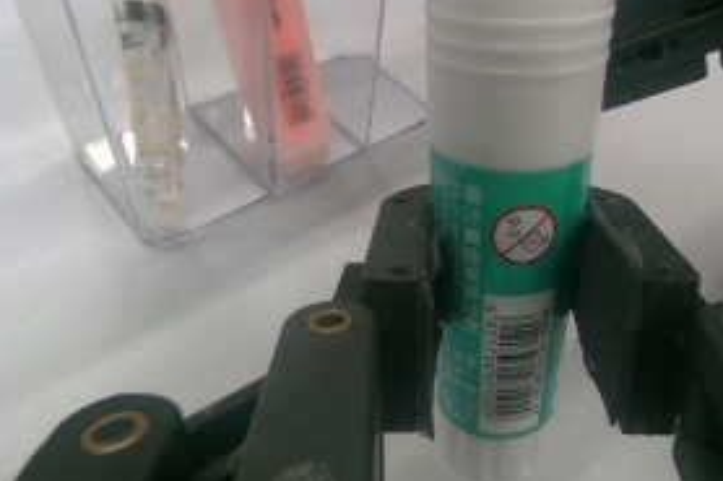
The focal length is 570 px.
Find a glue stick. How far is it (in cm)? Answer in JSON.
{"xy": [518, 1], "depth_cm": 6.5}
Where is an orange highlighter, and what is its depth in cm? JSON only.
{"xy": [240, 3], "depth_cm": 13.8}
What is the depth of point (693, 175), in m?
0.249
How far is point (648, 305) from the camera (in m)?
0.066
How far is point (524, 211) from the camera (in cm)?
7.8
